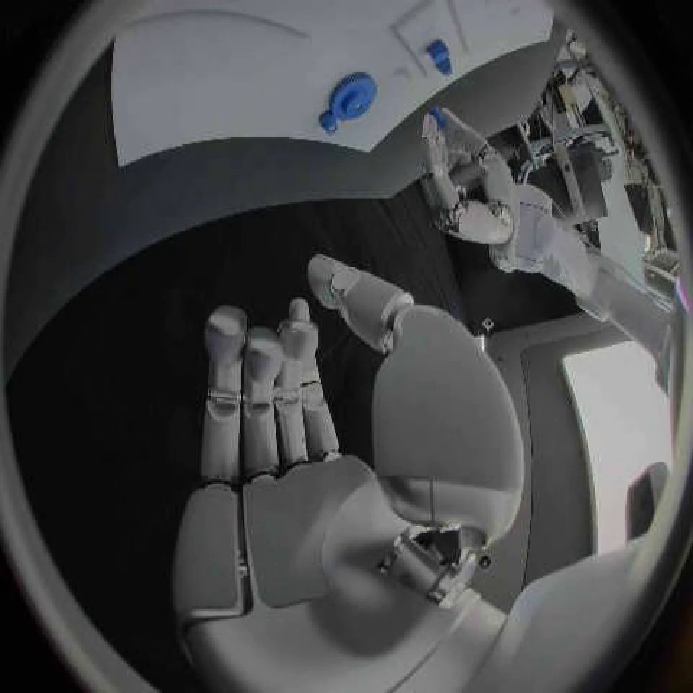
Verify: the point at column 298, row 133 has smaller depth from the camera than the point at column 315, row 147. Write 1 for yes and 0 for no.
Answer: 1
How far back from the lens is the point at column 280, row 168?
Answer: I'd estimate 24.2cm.
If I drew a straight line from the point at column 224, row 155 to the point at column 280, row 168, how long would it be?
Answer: That's roughly 10.5cm.
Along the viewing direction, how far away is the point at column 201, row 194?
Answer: Its depth is about 18.3cm.
